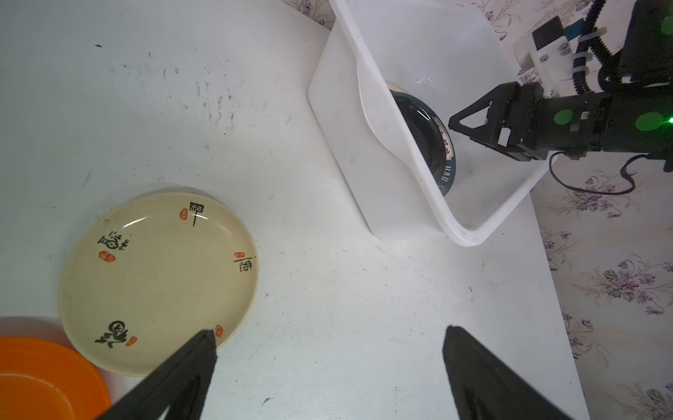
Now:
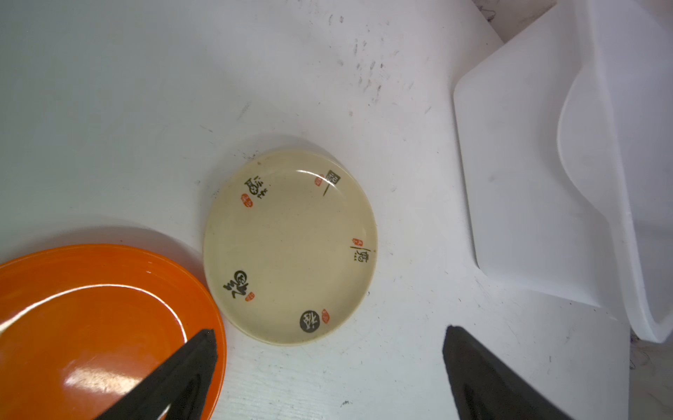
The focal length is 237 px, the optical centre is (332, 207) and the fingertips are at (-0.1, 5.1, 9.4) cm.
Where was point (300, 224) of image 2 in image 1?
[174, 259]
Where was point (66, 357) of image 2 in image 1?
out of view
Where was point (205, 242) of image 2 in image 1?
[61, 308]
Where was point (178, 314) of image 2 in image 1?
[49, 383]
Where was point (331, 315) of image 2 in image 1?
[225, 327]
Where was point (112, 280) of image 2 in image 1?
out of view
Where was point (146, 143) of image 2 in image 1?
out of view
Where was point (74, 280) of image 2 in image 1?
out of view
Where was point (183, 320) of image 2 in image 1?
[56, 387]
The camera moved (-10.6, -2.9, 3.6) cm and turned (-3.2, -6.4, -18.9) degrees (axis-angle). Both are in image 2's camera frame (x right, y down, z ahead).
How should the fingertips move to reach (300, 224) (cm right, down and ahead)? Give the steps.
Same point in image 1: (174, 259)
Lens distortion: small
With the camera's turn undone = (174, 259) rotated by (3.2, 6.4, 18.9) degrees = (205, 197)
Parallax in x = 205 - 300 = -95 px
Pixels from centre = 205 - 332 = -127 px
Depth = (focal length * move right - pixels from centre * move ahead) / parallax = (237 * (-10.6) - (-127) * 3.6) / (-95) = (-2512.2 - (-457.2)) / (-95) = -2055 / (-95) = 21.6 cm
Right of the camera = (x - centre x) * depth / focal length = (300 - 332) * 21.6 / 237 = -2.9 cm
Down from the camera = (y - centre y) * depth / focal length = (224 - 207) * 21.6 / 237 = 1.5 cm
From the fingertips = (right, down, depth) - fingertips = (-2.9, 1.5, 21.6) - (-0.1, 5.1, 9.4) = (-2.8, -3.6, 12.2) cm
If I closed now, would that point be between the fingertips? no
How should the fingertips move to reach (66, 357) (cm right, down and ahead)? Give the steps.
Same point in image 1: out of view, so can't triangulate
Depth ~ 13.9 cm
Right of the camera ~ -15.6 cm
Down from the camera ~ 8.3 cm
From the fingertips = (right, down, depth) - fingertips = (-15.6, 8.3, 13.9) - (-0.1, 5.1, 9.4) = (-15.5, 3.2, 4.5) cm
If I closed now, would that point be between the fingertips? no
